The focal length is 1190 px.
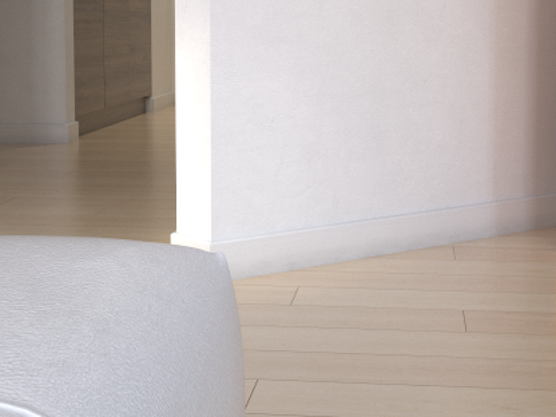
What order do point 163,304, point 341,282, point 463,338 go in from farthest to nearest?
point 341,282 > point 463,338 > point 163,304

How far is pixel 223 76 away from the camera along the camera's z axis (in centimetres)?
280

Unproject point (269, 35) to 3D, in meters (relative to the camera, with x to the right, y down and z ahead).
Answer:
(-0.02, -0.42, 2.87)

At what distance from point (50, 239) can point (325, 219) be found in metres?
2.03

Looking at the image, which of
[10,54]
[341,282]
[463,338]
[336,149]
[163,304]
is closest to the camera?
[163,304]

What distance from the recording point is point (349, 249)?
122 inches

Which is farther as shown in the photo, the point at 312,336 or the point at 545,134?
the point at 545,134

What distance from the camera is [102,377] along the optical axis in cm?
77

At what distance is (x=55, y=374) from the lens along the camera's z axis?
2.45 ft

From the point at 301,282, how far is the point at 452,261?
1.54 feet

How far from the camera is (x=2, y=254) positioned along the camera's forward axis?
3.24 feet

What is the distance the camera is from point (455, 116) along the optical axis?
3.31 metres

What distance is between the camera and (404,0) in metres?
3.13

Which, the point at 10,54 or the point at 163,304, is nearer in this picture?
the point at 163,304

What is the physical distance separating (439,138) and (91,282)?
2432 millimetres

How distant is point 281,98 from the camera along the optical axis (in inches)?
115

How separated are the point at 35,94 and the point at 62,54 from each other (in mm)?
246

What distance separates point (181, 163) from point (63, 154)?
267cm

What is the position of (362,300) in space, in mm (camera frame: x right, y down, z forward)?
(190, 204, 2681)

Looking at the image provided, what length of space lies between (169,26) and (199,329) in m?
7.48

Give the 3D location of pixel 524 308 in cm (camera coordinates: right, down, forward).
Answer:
(54, 22, 261)

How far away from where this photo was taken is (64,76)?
19.3 feet
